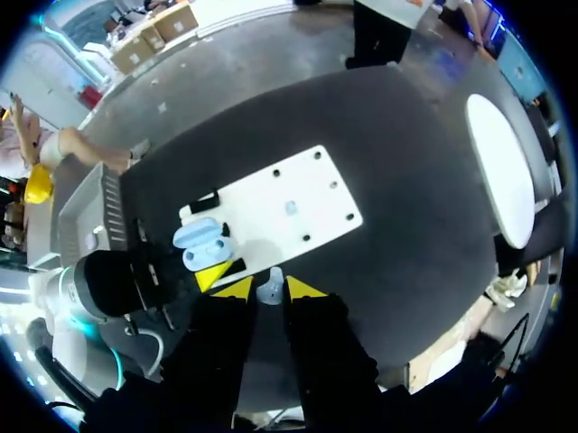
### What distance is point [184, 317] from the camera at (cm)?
29.5

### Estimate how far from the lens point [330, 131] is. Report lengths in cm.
33.7

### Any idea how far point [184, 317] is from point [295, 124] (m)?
0.436

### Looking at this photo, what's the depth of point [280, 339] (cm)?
27.5

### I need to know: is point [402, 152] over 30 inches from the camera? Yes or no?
no

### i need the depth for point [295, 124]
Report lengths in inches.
13.7

